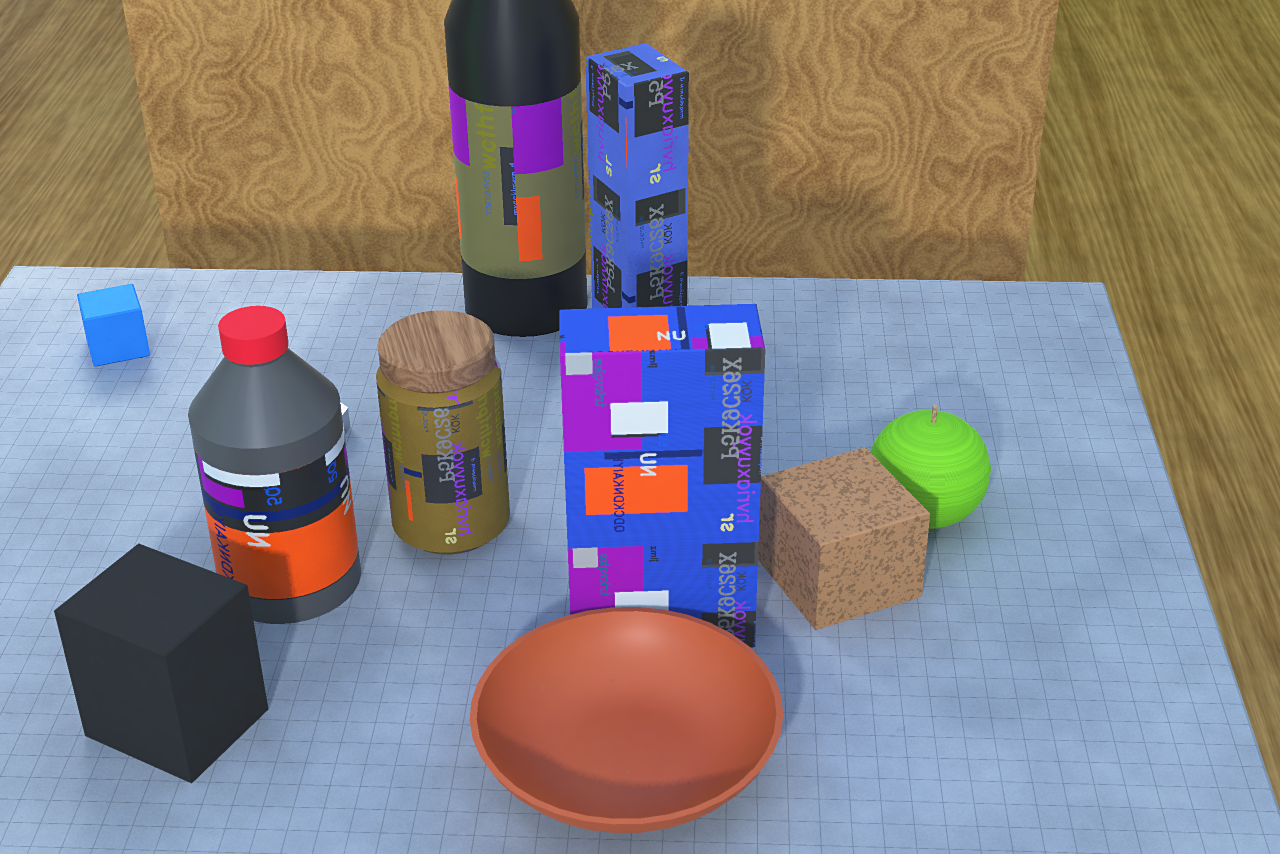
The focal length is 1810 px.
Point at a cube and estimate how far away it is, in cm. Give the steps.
Position in the image: (113, 324)
Opposite edges: (106, 288), (120, 360)
Apparent size = sqrt((120 - 106)^2 + (360 - 288)^2) = 73 px
Physical size ≈ 4.3 cm
Depth = focal length * physical size / apparent size = 1810 * 4.3 / 73 = 106.6 cm
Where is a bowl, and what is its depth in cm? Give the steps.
Position in the image: (626, 718)
Opposite edges: (470, 720), (782, 720)
Apparent size = 782 - 470 = 312 px
Physical size ≈ 13.3 cm
Depth = focal length * physical size / apparent size = 1810 * 13.3 / 312 = 77.2 cm
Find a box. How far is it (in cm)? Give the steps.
Position in the image: (842, 537)
Opposite edges: (822, 459), (865, 614)
Apparent size = sqrt((865 - 822)^2 + (614 - 459)^2) = 161 px
Physical size ≈ 7.8 cm
Depth = focal length * physical size / apparent size = 1810 * 7.8 / 161 = 87.7 cm
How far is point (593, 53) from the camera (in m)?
1.408
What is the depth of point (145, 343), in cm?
106.8
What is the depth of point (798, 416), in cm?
101.6
